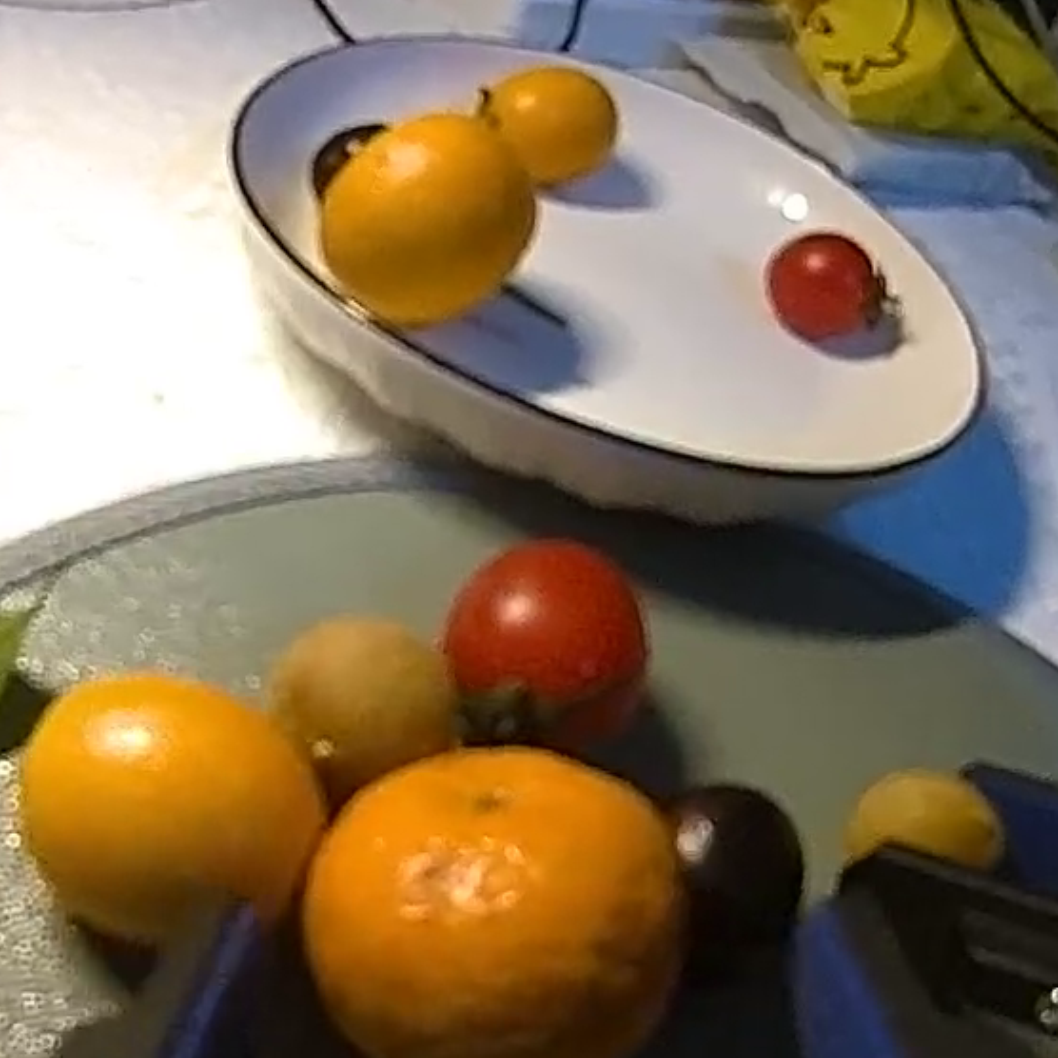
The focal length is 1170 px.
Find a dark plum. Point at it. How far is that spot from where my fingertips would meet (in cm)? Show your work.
Where the fingertips would meet: at (524, 934), depth ~ 13.1 cm
Dark plum: at (737, 861), depth ~ 14.7 cm
Forward = object depth - fingertip depth = 14.7 - 13.1 = 1.6 cm
Right of the fingertips ~ 2.7 cm
Down from the fingertips ~ -0.5 cm
Distance = sqrt(forward**2 + right**2 + down**2) = sqrt(1.6**2 + 2.7**2 + (-0.5)**2) = 3.2 cm
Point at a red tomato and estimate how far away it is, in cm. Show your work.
Location: (547, 642)
Opposite edges: (441, 630), (649, 657)
Apparent size = sqrt((649 - 441)**2 + (657 - 630)**2) = 210 px
Real size ~ 2.9 cm
Distance = focal length * real size / apparent size = 1170 * 2.9 / 210 = 16.2 cm
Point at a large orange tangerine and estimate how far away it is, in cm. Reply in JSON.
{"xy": [493, 918], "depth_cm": 11.4}
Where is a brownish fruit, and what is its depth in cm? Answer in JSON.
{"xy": [370, 703], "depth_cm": 14.4}
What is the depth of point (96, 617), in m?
0.17
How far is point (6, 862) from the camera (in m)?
0.14
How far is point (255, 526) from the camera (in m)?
0.19
